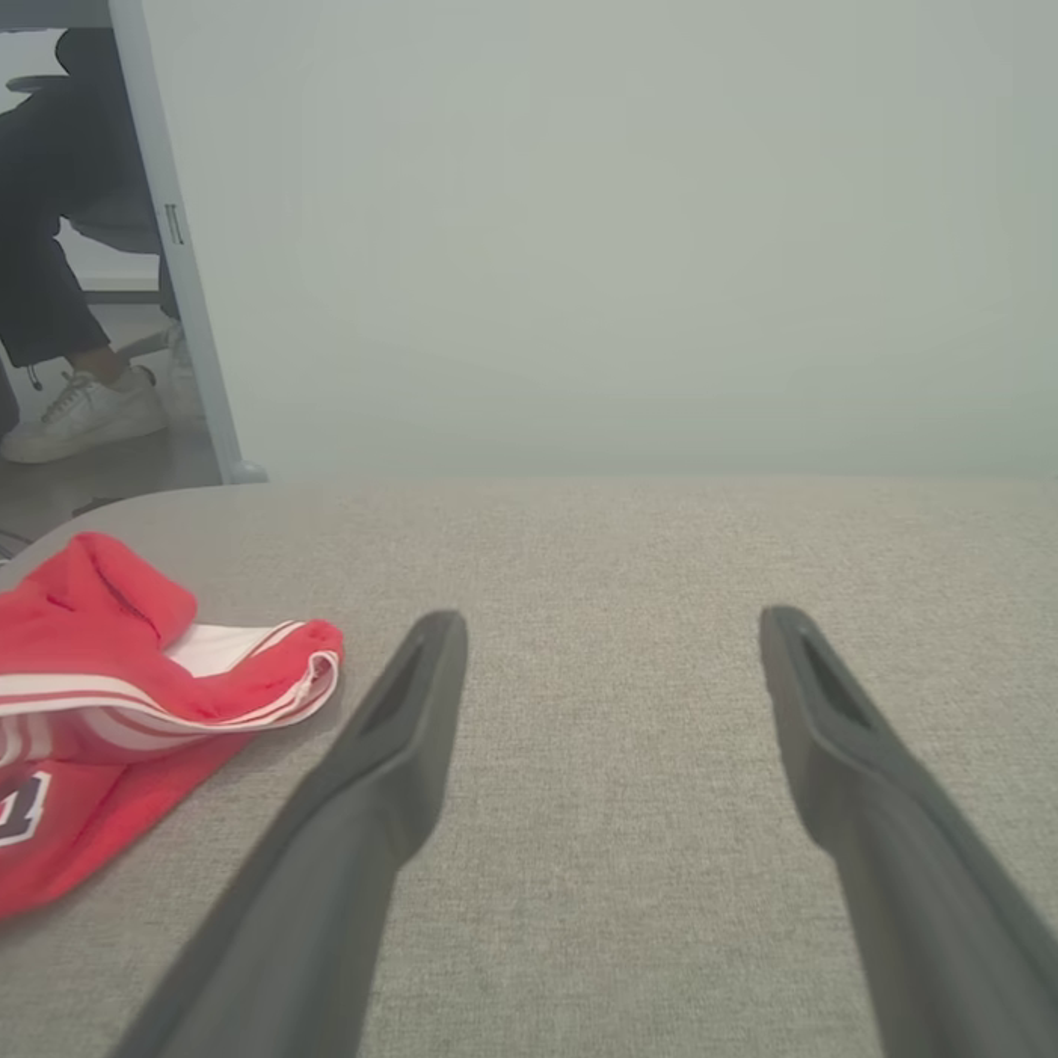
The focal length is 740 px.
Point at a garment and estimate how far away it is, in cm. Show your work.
Pixel: (26, 168)
Endpoints: (15, 107), (76, 351)
Size in pixels = sqrt((76 - 15)**2 + (351 - 107)**2) = 252 px
Real size ~ 40.9 cm
Distance = focal length * real size / size in pixels = 740 * 40.9 / 252 = 120.1 cm
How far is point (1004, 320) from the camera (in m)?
0.77
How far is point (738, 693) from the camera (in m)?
0.31
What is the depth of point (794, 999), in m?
0.21
